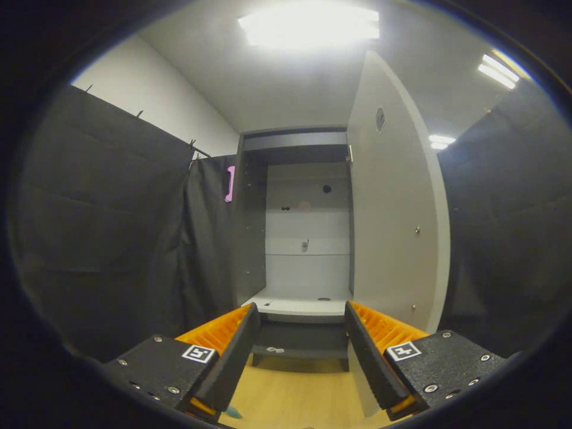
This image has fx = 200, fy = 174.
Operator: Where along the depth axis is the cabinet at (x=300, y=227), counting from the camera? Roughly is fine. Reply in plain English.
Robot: Looks like 13in.
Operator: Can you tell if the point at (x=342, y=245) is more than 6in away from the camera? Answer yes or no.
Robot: yes
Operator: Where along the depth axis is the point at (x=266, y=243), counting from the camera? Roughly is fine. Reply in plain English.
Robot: The point at (x=266, y=243) sits about 13in away.
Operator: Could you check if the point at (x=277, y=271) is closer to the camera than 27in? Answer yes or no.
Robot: yes
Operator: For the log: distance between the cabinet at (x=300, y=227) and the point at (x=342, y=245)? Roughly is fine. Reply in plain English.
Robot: It's about 3in.
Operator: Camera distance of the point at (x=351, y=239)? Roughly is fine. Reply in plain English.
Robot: 11in from the camera.
